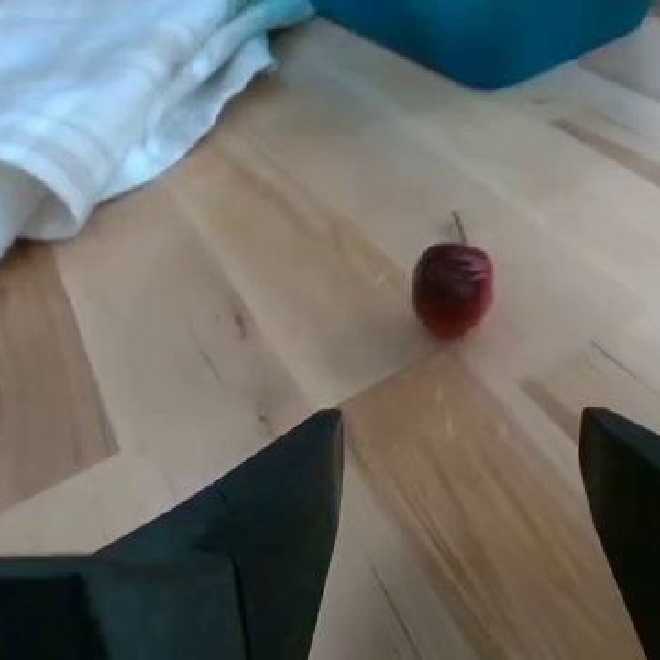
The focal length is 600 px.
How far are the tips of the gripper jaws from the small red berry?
46 mm
